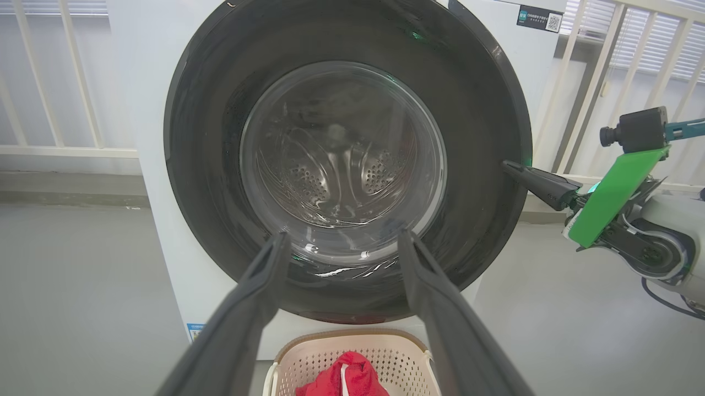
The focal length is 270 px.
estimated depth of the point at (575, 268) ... 107.9 cm
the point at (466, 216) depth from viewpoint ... 39.5 cm
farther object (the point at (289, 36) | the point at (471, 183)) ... the point at (471, 183)
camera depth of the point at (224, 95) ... 34.8 cm
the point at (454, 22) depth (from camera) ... 28.4 cm
